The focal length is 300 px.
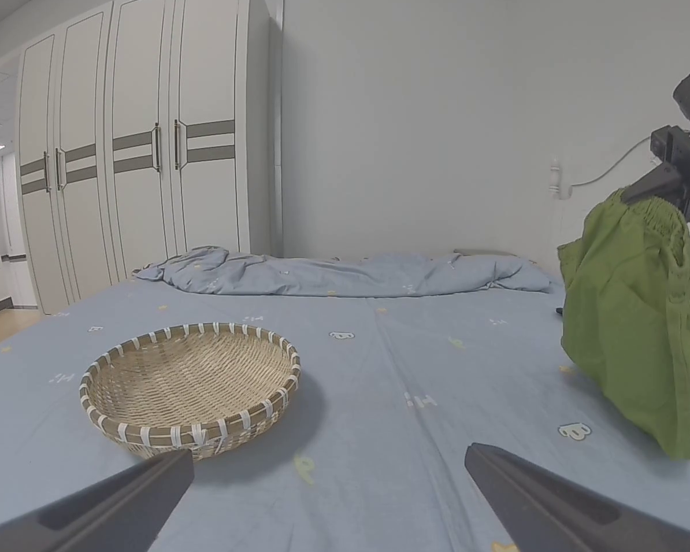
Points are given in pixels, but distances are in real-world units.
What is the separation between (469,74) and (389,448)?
7.195 feet

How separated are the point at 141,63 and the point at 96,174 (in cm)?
61.2

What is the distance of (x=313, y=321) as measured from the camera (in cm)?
68.3

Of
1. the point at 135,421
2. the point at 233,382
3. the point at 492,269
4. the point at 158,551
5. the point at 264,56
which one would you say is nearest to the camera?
the point at 158,551

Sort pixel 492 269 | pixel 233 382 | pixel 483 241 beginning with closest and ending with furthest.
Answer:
pixel 233 382 < pixel 492 269 < pixel 483 241

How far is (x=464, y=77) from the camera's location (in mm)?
1706

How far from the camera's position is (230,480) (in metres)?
0.251

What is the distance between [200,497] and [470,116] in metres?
2.209

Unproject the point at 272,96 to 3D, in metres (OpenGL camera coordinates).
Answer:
(-0.424, 1.097, -1.661)

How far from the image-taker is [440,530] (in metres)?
0.205

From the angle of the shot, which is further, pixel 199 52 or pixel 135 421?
pixel 199 52

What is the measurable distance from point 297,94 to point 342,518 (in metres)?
2.018

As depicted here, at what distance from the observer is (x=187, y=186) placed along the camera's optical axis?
1.306 m

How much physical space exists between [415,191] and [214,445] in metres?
1.871

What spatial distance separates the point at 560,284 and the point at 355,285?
894 millimetres

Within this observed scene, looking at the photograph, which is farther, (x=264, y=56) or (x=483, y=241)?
(x=483, y=241)

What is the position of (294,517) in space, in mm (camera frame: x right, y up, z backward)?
(-44, -218, -218)

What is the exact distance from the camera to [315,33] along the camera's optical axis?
1.604m

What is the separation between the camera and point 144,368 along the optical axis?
0.387m

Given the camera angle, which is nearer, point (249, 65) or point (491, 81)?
point (249, 65)

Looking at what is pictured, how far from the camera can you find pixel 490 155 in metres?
1.838

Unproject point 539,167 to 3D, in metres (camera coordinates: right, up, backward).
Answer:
(1.124, 0.648, -1.538)

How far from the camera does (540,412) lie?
365 mm
